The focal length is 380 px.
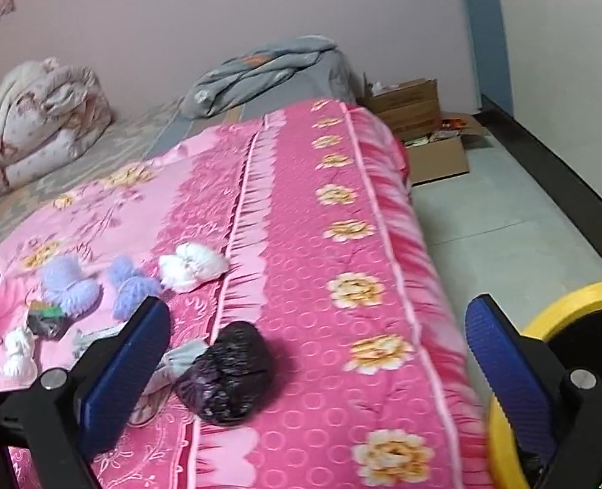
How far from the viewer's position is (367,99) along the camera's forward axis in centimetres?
140.4

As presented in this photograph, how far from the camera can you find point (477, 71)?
1519mm

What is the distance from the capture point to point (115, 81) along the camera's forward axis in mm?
1666

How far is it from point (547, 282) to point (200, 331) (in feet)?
3.175

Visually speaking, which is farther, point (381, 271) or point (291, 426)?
point (381, 271)

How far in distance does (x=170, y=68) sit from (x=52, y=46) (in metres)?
0.748

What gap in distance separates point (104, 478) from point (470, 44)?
1.885 metres

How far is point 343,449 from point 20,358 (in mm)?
385

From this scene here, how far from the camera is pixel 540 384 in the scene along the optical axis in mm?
69

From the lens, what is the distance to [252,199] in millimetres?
539

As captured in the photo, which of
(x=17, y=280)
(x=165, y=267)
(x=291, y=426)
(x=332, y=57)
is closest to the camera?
(x=291, y=426)

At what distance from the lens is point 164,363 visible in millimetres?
299

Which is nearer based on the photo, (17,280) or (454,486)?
(454,486)

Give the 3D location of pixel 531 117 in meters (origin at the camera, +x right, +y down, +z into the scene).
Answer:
(0.822, -0.429, 1.125)

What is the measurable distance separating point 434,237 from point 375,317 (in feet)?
3.219

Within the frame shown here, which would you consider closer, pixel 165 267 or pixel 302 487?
pixel 302 487

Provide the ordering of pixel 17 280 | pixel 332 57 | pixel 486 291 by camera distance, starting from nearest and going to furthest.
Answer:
pixel 17 280
pixel 486 291
pixel 332 57

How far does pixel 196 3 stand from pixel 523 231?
162.6 centimetres

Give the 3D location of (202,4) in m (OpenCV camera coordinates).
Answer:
(-0.463, -1.053, 1.427)

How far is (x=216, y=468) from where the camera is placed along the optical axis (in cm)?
23.4

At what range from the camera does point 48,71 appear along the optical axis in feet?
4.479

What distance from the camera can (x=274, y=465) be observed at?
230 mm

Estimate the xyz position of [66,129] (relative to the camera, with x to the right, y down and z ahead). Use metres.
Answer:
(-1.028, -0.457, 1.379)
